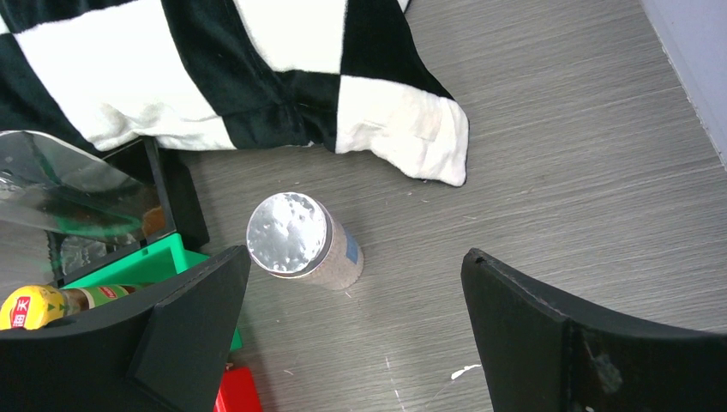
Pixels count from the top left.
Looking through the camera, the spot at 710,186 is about 0.345 meters away.
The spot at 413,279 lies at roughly 0.368 meters from the camera.
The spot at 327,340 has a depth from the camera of 0.367 meters.
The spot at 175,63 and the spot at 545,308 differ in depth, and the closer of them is the spot at 545,308.
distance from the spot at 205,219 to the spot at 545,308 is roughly 0.405 meters
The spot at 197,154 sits 0.449 meters from the camera.
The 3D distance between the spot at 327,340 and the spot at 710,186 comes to 0.393 meters.
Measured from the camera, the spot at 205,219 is 0.425 meters away.
